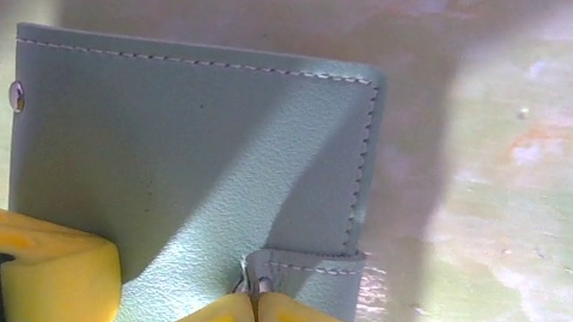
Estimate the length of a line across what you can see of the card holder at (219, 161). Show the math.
True size: about 8.2 cm
Edge pixels: (10, 180), (362, 222)
Size in pixels = sqrt((362 - 10)^2 + (222 - 180)^2) = 354 px
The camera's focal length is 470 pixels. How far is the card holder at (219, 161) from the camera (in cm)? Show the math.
Distance from the camera = focal length * true size / size in pixels = 470 * 8.2 / 354 = 10.9 cm
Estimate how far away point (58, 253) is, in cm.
8.2
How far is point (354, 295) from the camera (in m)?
0.112
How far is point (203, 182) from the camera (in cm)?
10.5
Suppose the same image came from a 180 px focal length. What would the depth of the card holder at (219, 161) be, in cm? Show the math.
Distance from the camera = focal length * true size / size in pixels = 180 * 8.2 / 354 = 4.2 cm
